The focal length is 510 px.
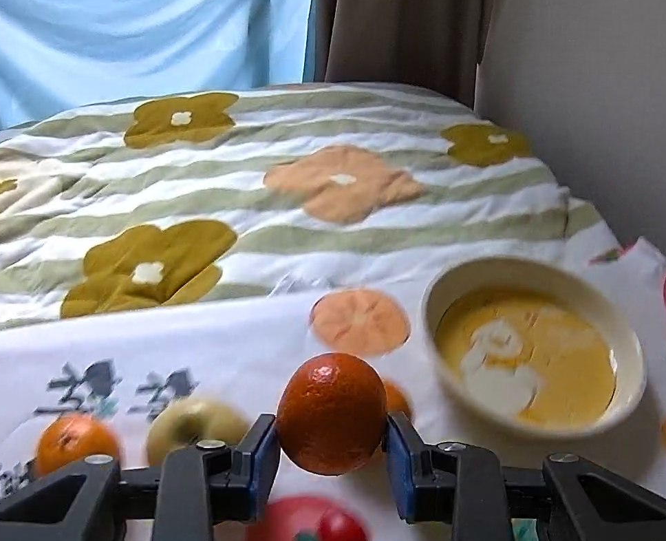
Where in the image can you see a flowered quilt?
(177,191)

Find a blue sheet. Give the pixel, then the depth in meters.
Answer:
[101,5], 1.305 meters

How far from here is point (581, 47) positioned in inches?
42.50

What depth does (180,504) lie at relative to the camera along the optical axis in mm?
79

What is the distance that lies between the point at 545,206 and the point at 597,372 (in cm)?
60.0

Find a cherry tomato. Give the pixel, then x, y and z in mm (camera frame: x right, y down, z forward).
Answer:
(343, 530), at (6, 151, 273)

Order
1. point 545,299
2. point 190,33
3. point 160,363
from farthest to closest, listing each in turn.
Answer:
point 190,33 > point 545,299 > point 160,363

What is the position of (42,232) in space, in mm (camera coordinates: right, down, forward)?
(-541, -80, 848)

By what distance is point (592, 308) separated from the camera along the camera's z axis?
1.443 feet

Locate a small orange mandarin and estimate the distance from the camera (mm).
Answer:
(332,412), 135 mm

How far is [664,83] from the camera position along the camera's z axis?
0.866 meters

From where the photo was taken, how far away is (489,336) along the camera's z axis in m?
0.426

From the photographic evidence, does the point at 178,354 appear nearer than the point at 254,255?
Yes

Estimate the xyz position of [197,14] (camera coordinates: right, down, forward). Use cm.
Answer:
(-42.1, -80.9, 142.8)

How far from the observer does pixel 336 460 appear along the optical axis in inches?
5.36

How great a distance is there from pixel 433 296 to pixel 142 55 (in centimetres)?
141.4

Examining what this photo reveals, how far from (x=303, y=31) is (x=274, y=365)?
146.4cm

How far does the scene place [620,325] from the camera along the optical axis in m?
0.412

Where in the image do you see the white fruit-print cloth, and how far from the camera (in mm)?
(219, 357), 402 mm

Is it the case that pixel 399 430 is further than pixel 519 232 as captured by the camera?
No

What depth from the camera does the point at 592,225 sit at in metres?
0.875

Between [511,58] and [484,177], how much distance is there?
0.581m
